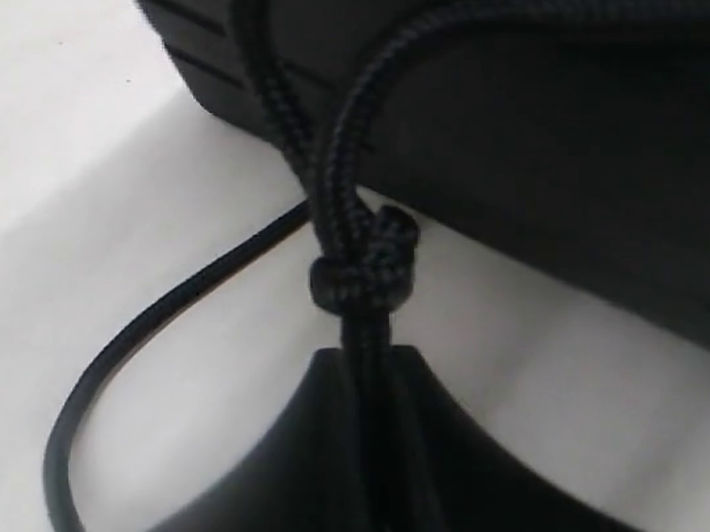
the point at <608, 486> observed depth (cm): 23.6
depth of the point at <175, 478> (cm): 21.8
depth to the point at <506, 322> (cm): 25.5
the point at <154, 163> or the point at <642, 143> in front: point at <642, 143>
